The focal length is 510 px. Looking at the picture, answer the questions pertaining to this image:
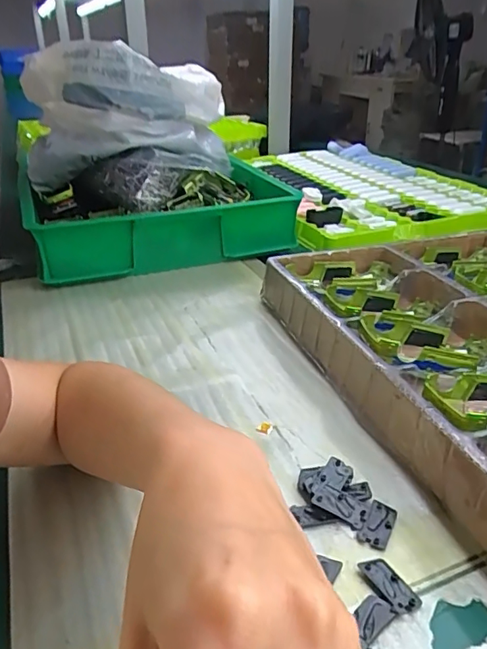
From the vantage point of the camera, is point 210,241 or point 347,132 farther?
point 347,132

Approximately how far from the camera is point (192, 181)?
839mm

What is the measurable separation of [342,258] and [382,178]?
1.721 feet

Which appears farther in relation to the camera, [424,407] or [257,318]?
[257,318]

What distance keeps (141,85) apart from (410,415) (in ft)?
1.97

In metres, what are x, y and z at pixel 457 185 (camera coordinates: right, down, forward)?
(0.423, -0.275, 1.017)

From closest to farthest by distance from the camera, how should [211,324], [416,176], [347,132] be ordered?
[211,324] < [416,176] < [347,132]

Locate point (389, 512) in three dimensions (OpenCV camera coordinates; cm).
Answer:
(9.2, 11.9, 32.6)

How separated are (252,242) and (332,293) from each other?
26.4cm

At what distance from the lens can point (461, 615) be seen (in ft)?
0.89

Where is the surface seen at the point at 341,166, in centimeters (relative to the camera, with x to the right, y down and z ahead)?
(21.9, -35.3, 114.8)

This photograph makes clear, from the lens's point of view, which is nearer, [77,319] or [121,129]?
[77,319]

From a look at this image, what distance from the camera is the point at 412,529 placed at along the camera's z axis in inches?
12.47

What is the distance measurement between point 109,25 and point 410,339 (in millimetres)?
939

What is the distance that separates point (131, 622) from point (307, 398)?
1.009 feet

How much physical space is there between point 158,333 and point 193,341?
1.69 inches

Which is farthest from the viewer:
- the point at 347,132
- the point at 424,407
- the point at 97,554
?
the point at 347,132

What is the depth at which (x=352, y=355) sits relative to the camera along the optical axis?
425mm

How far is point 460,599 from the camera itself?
278 millimetres

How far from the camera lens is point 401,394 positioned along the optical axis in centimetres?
35.4

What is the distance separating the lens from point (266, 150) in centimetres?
133.2

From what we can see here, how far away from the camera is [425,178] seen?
3.467 feet

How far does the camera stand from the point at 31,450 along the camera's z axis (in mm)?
318
